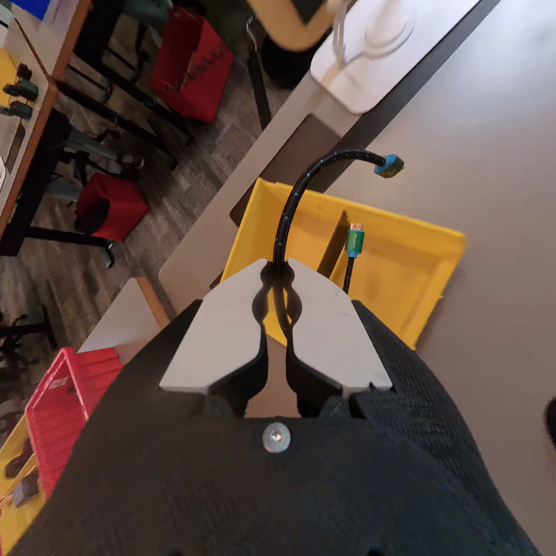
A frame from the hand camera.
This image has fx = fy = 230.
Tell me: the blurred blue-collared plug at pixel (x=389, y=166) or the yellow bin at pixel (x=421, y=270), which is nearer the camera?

the blurred blue-collared plug

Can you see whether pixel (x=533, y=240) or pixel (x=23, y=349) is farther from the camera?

pixel (x=23, y=349)

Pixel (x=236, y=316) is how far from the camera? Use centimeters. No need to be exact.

9 centimeters

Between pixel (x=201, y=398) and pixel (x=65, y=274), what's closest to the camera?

pixel (x=201, y=398)

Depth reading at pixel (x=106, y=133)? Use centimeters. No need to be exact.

196 centimeters

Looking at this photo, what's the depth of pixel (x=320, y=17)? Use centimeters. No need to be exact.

26 centimeters

